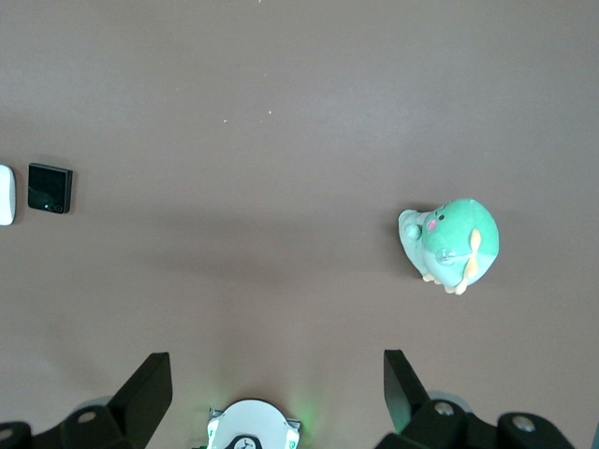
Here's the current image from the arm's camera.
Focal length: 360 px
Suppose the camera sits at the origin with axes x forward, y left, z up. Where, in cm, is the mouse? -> 65.8, 54.4, 5.7
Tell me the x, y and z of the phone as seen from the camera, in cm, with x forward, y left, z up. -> 66.1, 46.3, 6.9
